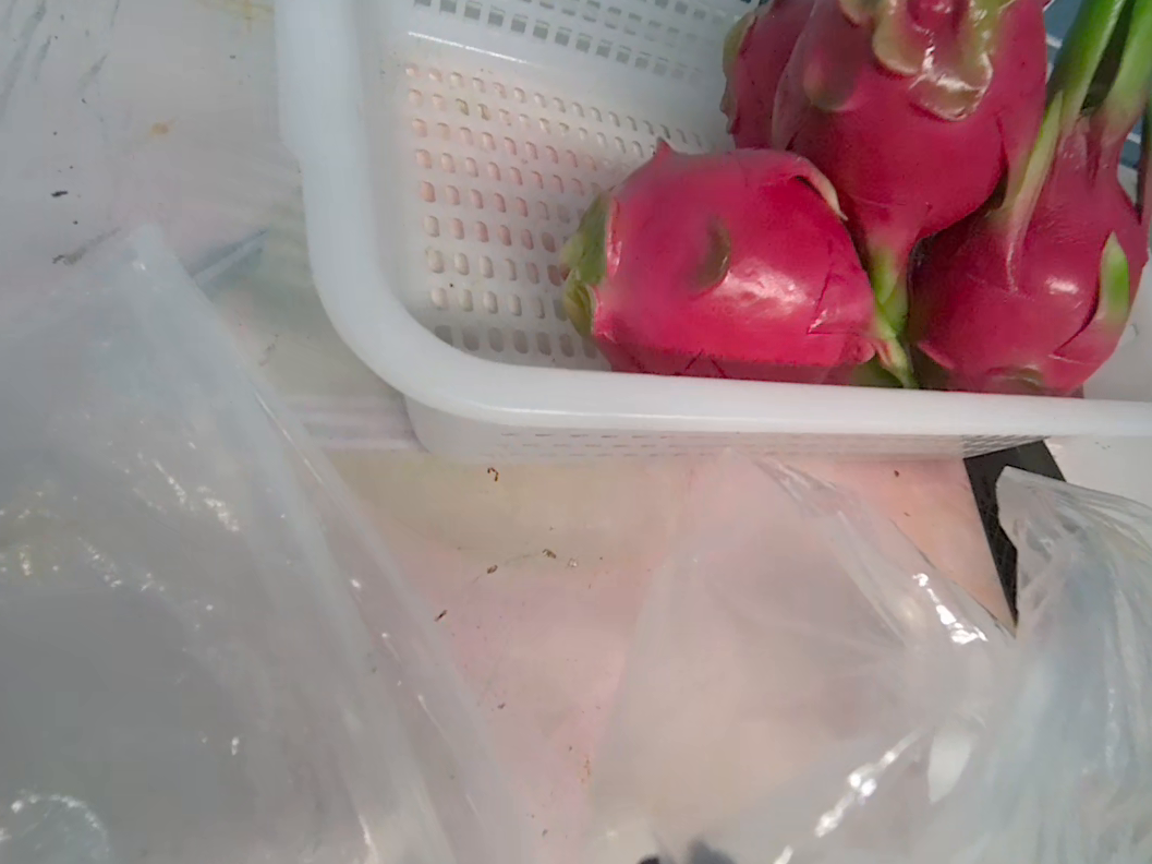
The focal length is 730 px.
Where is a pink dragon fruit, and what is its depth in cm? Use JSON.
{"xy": [912, 87], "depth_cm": 21.5}
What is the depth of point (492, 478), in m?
0.259
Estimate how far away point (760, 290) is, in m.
0.210
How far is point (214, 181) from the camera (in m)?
0.255
